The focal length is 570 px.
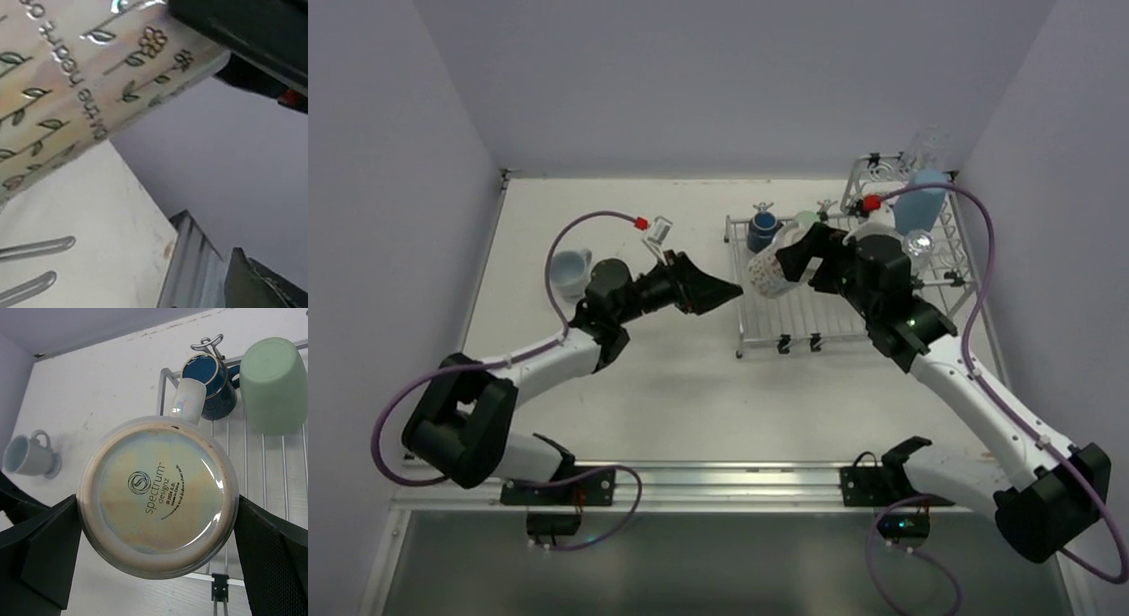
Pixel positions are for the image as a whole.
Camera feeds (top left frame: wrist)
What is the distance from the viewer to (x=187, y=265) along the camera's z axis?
0.740 metres

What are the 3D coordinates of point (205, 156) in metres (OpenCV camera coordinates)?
(0.070, 0.005, 0.783)

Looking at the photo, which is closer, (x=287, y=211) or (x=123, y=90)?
(x=123, y=90)

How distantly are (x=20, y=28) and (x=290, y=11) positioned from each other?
87mm

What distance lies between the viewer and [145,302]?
620 millimetres

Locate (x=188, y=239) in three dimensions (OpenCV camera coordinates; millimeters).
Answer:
(47, 120, 785)

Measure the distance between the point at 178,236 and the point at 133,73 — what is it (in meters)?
0.602

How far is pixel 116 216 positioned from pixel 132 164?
156 millimetres

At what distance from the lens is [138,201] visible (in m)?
0.726

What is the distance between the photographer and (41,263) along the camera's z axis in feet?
1.649

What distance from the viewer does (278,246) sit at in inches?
32.21

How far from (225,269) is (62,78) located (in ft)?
2.303

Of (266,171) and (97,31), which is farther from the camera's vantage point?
(266,171)

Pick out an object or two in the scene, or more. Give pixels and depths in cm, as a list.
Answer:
- mug (25, 29): 17.4 cm

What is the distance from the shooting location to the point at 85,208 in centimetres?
61.2

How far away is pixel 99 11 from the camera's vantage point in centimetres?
17.8

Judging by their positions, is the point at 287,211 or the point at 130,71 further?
the point at 287,211

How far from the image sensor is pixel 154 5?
0.182 m
